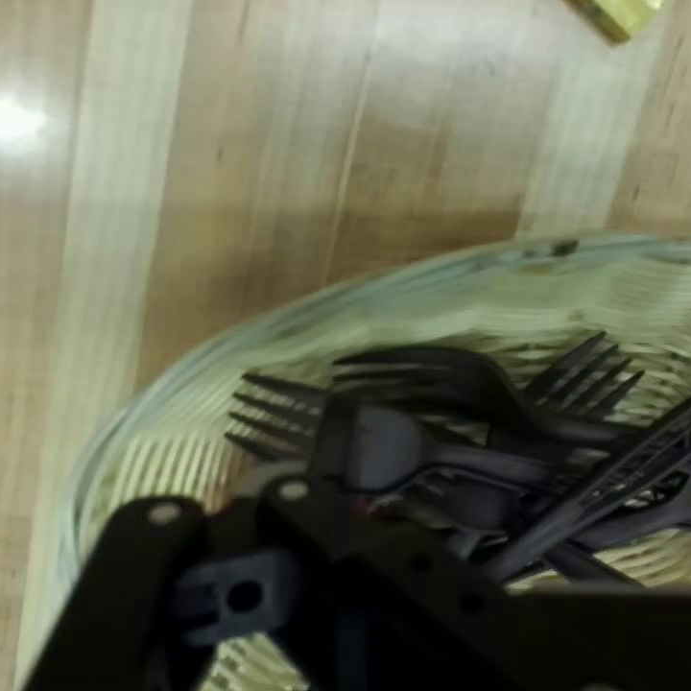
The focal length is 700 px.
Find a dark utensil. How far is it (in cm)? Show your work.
Position in the image: (688, 428)
Edge pixels: (641, 433), (668, 473)
Apparent span = √((668 - 641)² + (473 - 433)²) = 48 px
Physical span ≈ 1.3 cm
Depth = focal length · physical span / apparent span = 700 · 1.3 / 48 = 19.0 cm
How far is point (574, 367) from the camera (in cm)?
21.6
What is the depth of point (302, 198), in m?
0.215
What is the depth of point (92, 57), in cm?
20.4
